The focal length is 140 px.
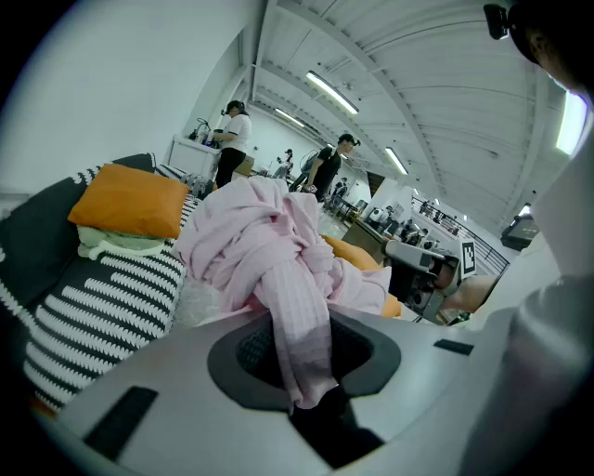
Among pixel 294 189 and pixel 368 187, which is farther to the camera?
pixel 368 187

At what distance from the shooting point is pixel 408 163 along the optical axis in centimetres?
286.9

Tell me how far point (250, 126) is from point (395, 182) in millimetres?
4515

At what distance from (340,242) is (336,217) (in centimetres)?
396.5

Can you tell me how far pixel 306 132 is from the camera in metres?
4.254

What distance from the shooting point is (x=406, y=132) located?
197.2cm

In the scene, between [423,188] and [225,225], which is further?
[423,188]

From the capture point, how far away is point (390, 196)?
3.926m

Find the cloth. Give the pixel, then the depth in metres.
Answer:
(270, 243), 0.103 metres

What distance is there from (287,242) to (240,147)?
6.124ft

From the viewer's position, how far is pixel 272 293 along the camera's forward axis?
0.090m

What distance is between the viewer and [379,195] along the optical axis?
4.131 m

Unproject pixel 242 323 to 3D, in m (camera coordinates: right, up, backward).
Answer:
(-0.033, -0.051, -0.074)

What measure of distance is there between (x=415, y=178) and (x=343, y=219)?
2431 millimetres

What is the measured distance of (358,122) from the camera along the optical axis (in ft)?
8.895

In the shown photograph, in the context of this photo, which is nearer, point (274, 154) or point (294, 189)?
point (294, 189)

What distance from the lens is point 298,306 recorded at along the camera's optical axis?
0.086 meters

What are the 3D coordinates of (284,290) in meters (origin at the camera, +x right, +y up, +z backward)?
(-0.009, -0.035, -0.090)
